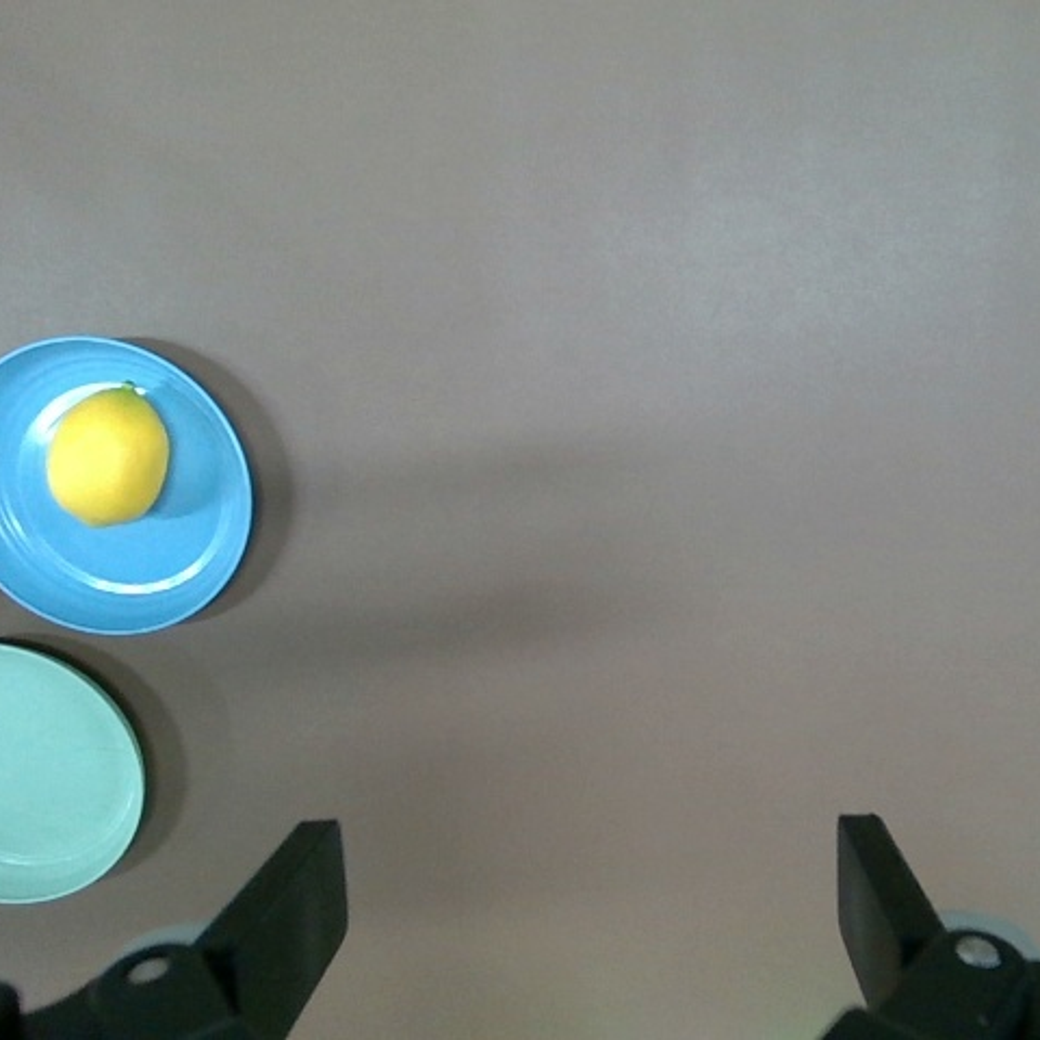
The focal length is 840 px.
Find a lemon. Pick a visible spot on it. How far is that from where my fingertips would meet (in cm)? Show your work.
Where the fingertips would meet: at (593, 828), depth ≈ 16.4 cm
Lemon: at (109, 456), depth ≈ 50.4 cm
Ahead = object depth − fingertip depth = 50.4 − 16.4 = 34.0 cm
Right of the fingertips ≈ -31.6 cm
Down from the fingertips ≈ -10.1 cm
Distance = √(ahead² + right² + down²) = √(34.0² + (-31.6)² + (-10.1)²) = 47.5 cm
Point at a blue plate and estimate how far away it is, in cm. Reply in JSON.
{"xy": [178, 566], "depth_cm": 57.2}
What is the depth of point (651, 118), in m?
0.525
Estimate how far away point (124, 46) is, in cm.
51.6
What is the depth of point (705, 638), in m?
0.593
